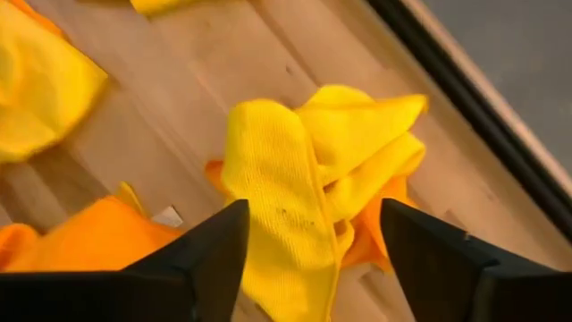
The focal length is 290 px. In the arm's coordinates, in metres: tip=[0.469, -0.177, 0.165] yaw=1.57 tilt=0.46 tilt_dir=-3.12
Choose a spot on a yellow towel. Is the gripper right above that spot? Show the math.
Yellow towel: pixel (316, 156)
Going straight down, the gripper lands at: (308, 201)
Gap right in the picture: about 0.006 m
Gap up in the picture: about 0.031 m
Picture right, in the arm's axes = (cos(yaw), sin(yaw)) = (cos(1.57), sin(1.57)) = (0.001, 1.000)
Picture up, in the arm's axes = (-sin(yaw), cos(yaw)) = (-1.000, 0.001)
Move = gap right * picture right + gap up * picture up = 0.006 * (0.001, 1.000) + 0.031 * (-1.000, 0.001) = (-0.031, 0.006) m
Target = tip + move = (0.469, -0.177) + (-0.031, 0.006) = (0.438, -0.171) m
Distance to move = sqrt((-0.031)^2 + 0.006^2) = 0.032 m
Lined up (within 0.02 m)? 0.032 >= 0.02, so no
